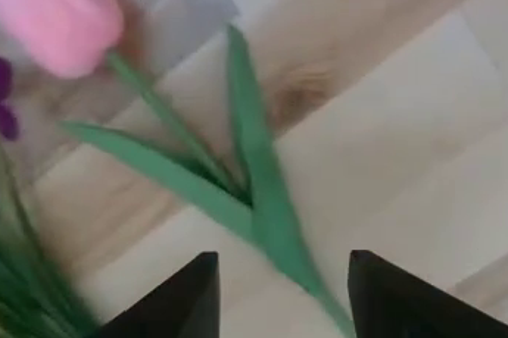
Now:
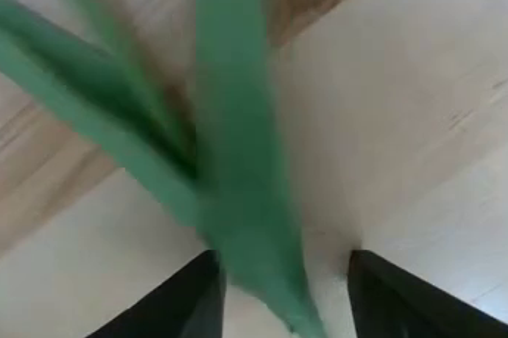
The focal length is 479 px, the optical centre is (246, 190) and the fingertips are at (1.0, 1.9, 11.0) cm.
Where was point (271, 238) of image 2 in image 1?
[288, 232]
